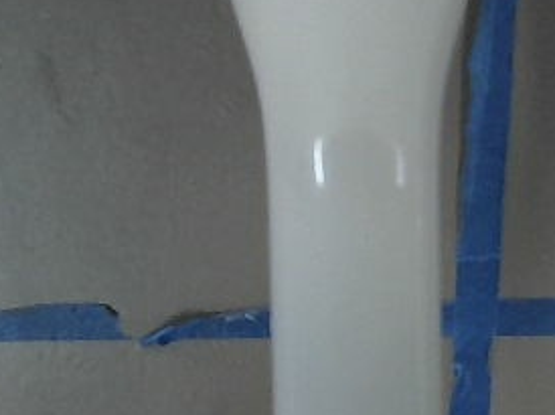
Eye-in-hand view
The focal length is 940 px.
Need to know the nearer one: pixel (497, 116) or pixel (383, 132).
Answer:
pixel (383, 132)
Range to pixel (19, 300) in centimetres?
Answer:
22.1
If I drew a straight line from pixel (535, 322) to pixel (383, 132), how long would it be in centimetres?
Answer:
11.1
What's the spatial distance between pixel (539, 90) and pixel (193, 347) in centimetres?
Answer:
9.9
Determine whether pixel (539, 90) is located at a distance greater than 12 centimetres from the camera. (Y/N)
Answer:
Y
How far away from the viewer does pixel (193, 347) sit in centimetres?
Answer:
22.4
